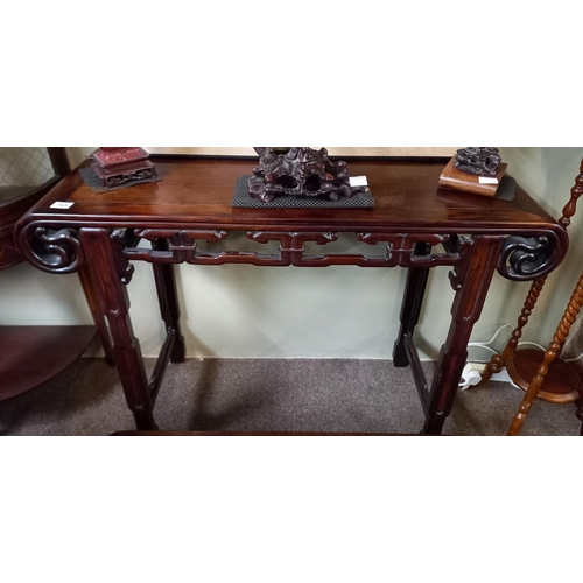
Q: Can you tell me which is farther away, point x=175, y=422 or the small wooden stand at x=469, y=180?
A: point x=175, y=422
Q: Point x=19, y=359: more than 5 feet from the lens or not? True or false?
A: true
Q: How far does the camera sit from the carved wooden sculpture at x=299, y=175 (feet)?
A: 5.2 feet
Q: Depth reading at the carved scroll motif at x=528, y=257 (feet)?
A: 5.2 feet
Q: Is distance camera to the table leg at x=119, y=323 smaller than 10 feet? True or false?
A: true
